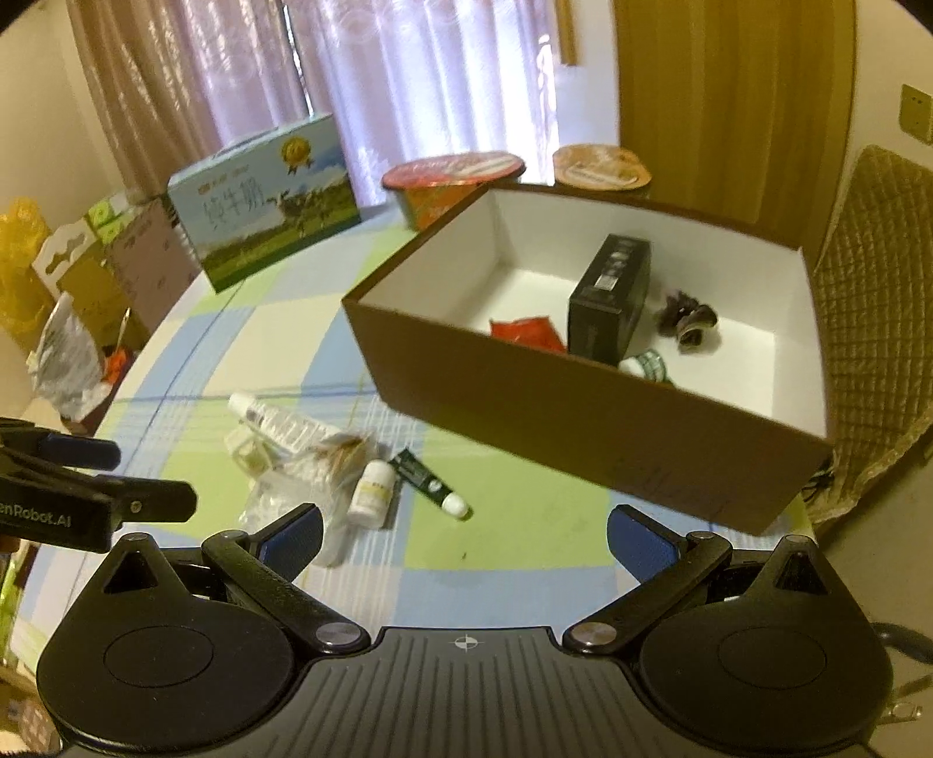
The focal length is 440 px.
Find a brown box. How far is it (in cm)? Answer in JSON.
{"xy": [723, 446], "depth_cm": 21.1}
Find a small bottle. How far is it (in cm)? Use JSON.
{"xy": [371, 501], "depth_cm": 30.0}
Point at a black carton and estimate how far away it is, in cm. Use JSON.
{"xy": [607, 301], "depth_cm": 31.8}
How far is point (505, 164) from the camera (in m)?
0.53
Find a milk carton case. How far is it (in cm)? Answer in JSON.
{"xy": [273, 193], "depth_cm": 55.2}
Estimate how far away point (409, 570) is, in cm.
28.4
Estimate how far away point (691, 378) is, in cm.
35.4
